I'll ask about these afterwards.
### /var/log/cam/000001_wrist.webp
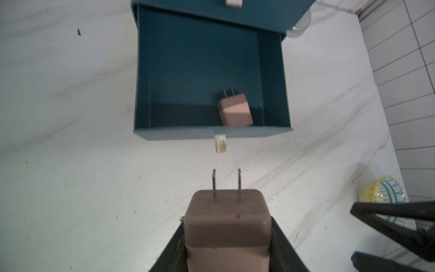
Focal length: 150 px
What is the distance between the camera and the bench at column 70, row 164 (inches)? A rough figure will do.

9

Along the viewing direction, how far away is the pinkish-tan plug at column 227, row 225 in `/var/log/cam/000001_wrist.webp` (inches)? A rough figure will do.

3

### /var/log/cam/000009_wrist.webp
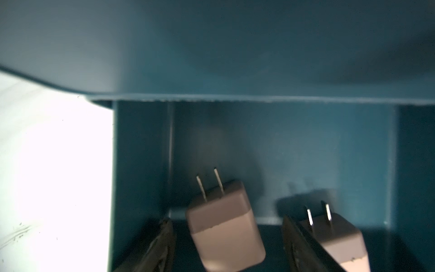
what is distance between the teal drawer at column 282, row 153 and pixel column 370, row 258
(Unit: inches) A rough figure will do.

4

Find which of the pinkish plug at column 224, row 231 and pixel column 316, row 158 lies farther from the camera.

pixel column 316, row 158

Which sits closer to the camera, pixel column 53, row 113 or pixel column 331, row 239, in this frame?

pixel column 331, row 239

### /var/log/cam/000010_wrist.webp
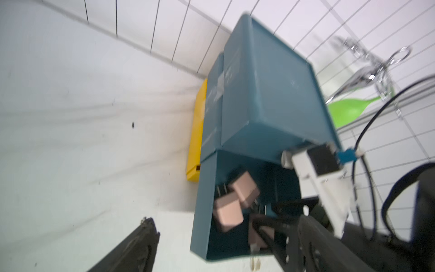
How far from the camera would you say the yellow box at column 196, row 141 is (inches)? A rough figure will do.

12

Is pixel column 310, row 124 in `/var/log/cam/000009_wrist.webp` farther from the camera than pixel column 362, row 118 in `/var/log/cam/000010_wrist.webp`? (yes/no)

no

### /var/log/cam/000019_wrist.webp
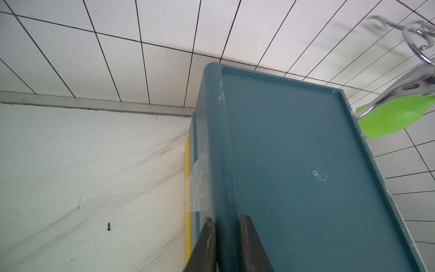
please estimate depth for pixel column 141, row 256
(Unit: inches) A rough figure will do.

9

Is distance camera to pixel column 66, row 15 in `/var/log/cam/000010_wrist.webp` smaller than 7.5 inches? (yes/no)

no

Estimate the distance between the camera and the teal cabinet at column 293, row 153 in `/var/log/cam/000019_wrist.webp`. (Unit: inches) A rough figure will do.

5

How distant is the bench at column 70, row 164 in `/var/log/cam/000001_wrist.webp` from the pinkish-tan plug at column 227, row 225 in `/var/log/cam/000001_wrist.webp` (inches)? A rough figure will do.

11

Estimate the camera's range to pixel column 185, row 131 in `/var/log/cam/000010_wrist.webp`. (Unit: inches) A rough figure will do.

14

